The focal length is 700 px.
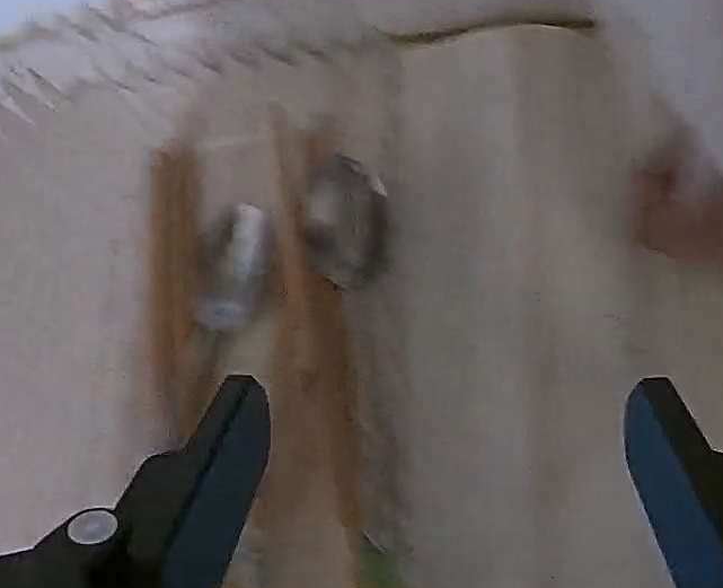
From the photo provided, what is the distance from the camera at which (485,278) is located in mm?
268

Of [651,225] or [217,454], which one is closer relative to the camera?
[217,454]

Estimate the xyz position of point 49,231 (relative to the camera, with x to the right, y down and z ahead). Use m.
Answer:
(-0.162, -0.028, 0.334)

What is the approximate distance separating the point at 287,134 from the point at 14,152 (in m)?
0.18

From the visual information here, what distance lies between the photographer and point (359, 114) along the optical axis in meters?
0.31

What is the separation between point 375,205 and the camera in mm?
290

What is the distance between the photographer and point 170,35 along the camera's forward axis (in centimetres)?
32.5

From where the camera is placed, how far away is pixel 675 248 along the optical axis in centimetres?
24.9

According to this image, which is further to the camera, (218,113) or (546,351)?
(218,113)

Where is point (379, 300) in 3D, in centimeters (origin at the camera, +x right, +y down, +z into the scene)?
(0.7, 0.3, 27.6)

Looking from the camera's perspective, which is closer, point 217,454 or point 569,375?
point 217,454

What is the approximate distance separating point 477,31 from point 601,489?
8.24 inches

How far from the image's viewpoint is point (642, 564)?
8.63 inches

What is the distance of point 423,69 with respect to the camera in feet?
1.00

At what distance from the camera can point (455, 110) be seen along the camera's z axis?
29.5cm

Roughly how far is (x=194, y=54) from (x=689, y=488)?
31.9 centimetres

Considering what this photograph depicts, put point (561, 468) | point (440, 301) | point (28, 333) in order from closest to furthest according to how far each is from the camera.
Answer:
point (561, 468), point (440, 301), point (28, 333)

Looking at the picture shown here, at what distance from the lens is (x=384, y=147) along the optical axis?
298 millimetres

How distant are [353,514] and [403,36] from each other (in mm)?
214

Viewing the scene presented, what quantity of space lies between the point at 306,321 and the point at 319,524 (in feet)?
0.27

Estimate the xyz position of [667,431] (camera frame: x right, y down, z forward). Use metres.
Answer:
(0.044, 0.021, 0.093)

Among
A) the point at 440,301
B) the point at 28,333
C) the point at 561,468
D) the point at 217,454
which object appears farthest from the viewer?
the point at 28,333

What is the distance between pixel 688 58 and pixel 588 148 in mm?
83
